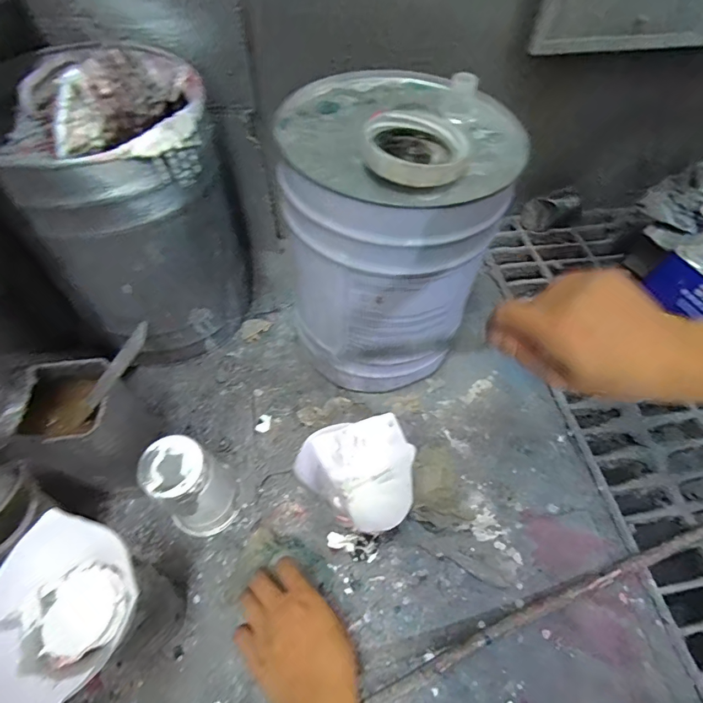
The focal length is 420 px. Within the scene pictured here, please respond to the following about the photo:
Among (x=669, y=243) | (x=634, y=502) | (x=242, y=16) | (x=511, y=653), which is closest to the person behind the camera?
(x=511, y=653)

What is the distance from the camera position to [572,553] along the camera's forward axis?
0.533m

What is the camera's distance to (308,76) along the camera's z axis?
638 mm

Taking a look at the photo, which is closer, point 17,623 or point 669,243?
point 17,623

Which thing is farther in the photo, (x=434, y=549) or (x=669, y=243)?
(x=669, y=243)

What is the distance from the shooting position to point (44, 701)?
0.292 meters

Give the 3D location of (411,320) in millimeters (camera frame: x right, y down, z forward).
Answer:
(73, -38, 510)

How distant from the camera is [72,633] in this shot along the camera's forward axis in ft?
1.091

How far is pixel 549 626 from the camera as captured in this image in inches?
19.13

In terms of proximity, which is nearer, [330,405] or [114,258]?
[114,258]

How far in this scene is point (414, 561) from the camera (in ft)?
1.712

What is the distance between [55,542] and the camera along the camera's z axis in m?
0.362

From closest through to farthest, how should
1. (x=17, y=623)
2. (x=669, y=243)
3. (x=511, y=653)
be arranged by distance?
(x=17, y=623) → (x=511, y=653) → (x=669, y=243)

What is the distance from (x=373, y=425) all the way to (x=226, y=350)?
314 millimetres

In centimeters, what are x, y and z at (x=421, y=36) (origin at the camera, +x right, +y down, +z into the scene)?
(9.9, -44.6, 59.9)

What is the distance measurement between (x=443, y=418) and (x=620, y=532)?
0.267m

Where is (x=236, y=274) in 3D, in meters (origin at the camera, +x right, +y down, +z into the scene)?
(-0.174, -0.117, 0.638)

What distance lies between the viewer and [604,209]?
90.1 cm

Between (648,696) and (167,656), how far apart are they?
51.8 centimetres

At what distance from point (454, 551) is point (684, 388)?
0.341 meters

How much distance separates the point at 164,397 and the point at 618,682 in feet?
2.194

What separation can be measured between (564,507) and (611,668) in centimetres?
17.2

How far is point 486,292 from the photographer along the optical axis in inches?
30.34
